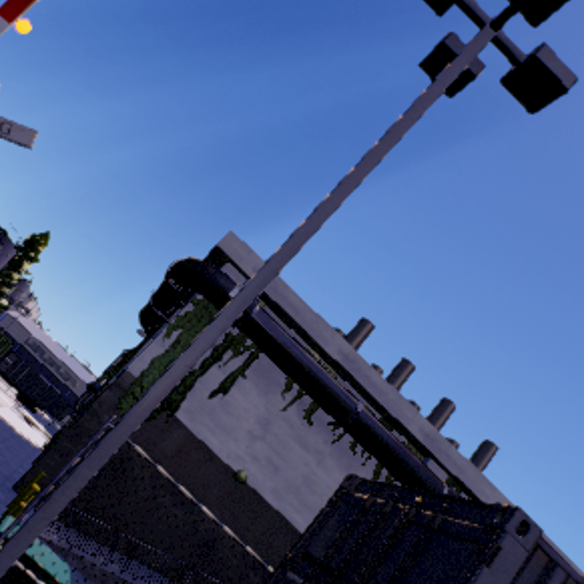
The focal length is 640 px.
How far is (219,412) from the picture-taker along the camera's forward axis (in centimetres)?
2128

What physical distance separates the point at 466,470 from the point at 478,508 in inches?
775

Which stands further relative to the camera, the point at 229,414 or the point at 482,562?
the point at 229,414

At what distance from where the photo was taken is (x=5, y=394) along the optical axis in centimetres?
6365

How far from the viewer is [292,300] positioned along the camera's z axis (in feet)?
71.6

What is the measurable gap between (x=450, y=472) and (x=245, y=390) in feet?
25.6

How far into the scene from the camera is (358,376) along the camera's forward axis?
22097 mm

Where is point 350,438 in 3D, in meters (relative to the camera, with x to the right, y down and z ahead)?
(1.96, 5.26, 22.64)

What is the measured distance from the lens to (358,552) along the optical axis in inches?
199

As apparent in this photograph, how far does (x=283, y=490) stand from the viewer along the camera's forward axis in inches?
846

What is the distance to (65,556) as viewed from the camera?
51.6ft

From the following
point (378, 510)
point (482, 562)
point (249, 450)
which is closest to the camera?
point (482, 562)

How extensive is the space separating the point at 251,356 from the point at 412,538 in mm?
17443

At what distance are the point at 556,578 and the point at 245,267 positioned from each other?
1797 cm

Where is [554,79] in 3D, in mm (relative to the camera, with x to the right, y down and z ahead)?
(3218, -2599, 8529)

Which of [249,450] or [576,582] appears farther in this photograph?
[249,450]

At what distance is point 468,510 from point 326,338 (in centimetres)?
1758

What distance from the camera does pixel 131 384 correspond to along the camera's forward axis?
781 inches

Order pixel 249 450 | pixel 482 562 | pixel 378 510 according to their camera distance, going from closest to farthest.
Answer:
1. pixel 482 562
2. pixel 378 510
3. pixel 249 450

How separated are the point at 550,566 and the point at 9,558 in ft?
15.1

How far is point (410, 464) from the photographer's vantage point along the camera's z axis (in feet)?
70.2

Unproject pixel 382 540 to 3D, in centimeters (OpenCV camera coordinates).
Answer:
(68, 193, 490)

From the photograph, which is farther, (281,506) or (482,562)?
(281,506)
